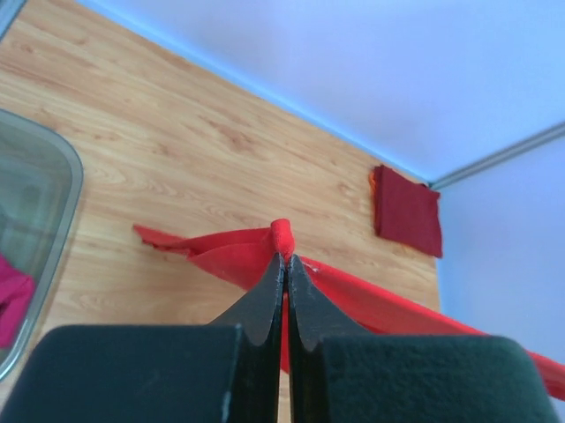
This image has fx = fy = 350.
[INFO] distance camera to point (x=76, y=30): 637 millimetres.
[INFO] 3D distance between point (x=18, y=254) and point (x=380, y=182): 804 millimetres.
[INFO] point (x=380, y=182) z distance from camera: 953 millimetres.
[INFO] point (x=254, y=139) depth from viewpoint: 792 millimetres.
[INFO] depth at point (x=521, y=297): 862 millimetres.
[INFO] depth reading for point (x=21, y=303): 415 millimetres.
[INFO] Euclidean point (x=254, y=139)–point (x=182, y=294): 384 millimetres.
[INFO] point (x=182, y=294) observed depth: 589 millimetres.
